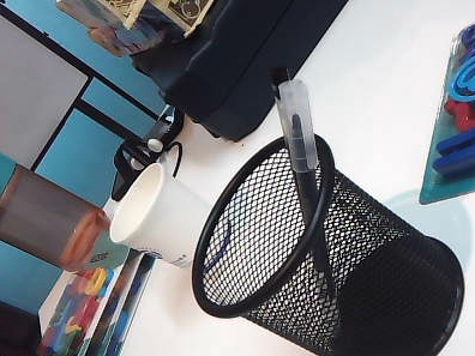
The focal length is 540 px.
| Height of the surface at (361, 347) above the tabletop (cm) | 2.6 |
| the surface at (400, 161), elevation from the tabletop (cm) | 0.0 |
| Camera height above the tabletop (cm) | 20.8 |
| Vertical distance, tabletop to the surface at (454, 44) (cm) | 0.0 |
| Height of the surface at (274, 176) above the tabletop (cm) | 8.5 |
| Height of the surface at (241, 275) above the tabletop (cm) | 7.7 |
